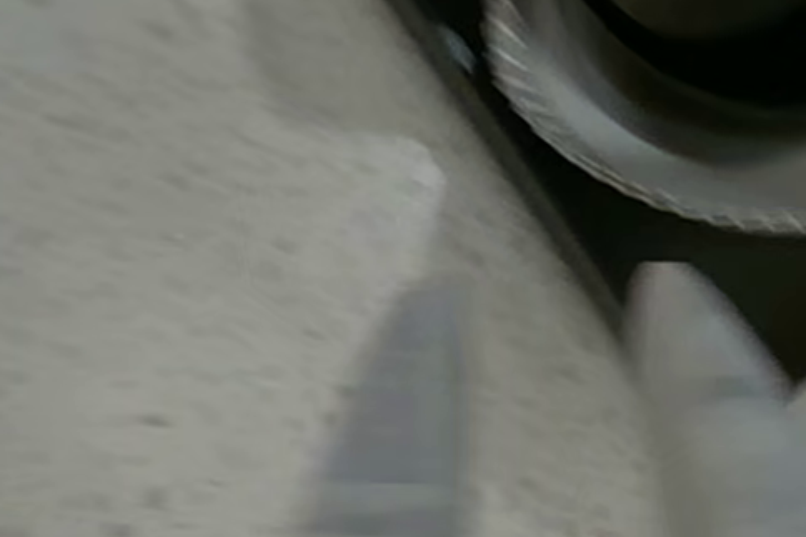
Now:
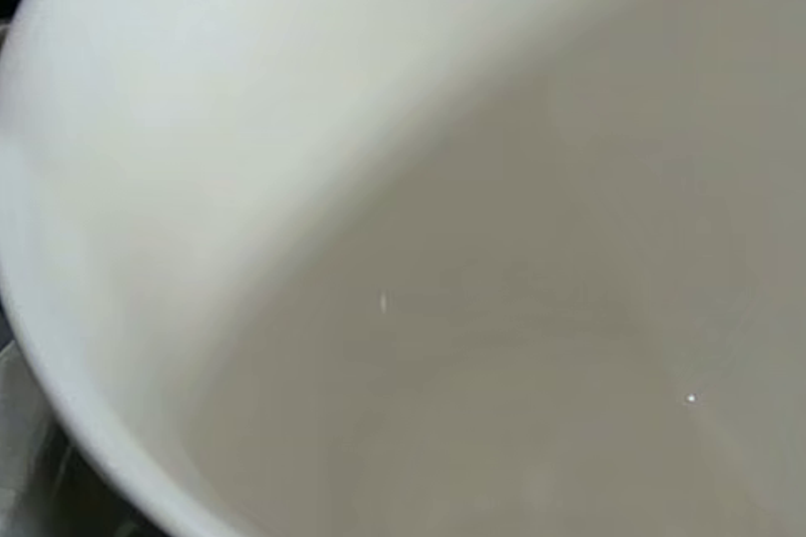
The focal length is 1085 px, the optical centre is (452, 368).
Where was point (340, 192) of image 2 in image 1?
out of view
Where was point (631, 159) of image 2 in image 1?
out of view
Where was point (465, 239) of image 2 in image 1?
out of view
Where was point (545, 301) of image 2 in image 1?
out of view
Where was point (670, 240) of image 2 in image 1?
out of view
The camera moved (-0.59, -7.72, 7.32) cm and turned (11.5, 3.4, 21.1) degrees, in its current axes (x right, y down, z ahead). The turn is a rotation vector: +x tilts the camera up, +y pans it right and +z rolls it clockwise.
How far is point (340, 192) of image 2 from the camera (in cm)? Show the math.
Same point in image 1: out of view, so can't triangulate
Depth ≈ 13.0 cm
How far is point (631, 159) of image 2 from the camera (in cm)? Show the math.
Same point in image 1: out of view, so can't triangulate
Depth ≈ 13.5 cm
